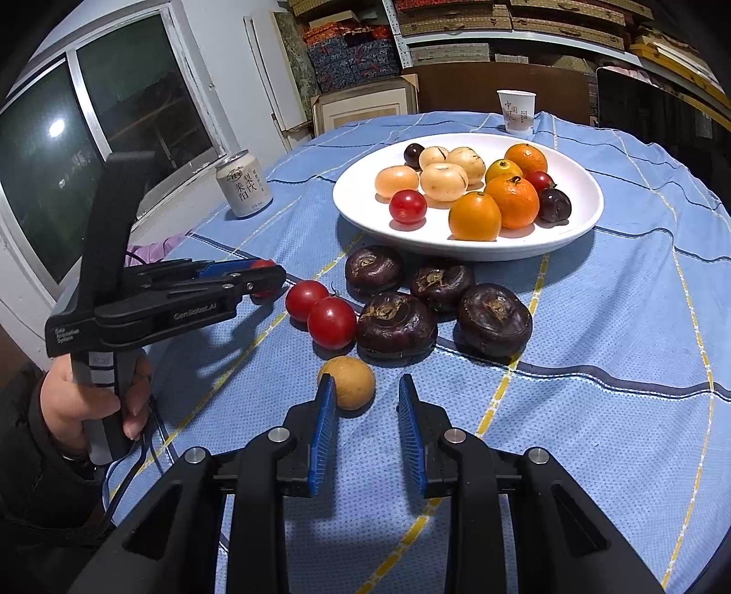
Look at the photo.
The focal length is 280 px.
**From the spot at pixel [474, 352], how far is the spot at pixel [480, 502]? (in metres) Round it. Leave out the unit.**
0.10

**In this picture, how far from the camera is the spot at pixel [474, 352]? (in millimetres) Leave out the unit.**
148

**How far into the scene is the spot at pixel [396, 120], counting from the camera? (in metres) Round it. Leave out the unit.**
0.56

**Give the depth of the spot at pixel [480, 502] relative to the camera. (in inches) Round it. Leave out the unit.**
2

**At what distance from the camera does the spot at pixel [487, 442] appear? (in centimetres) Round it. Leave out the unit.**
11

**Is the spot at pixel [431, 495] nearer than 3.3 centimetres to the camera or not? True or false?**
false

